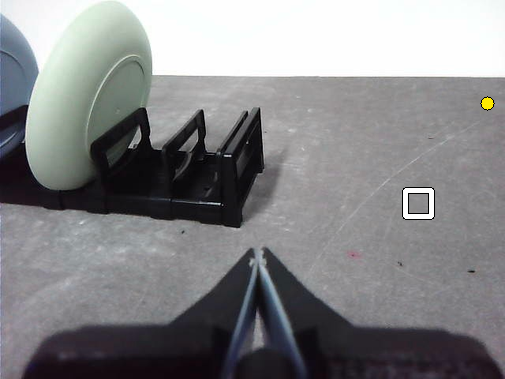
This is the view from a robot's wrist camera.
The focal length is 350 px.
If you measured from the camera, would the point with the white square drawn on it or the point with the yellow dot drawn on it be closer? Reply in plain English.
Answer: Comparing the point with the white square drawn on it and the point with the yellow dot drawn on it, the smaller distance from the camera belongs to the point with the white square drawn on it.
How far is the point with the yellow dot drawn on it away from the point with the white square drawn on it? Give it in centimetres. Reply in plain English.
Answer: The distance from the point with the yellow dot drawn on it to the point with the white square drawn on it is 32 centimeters.
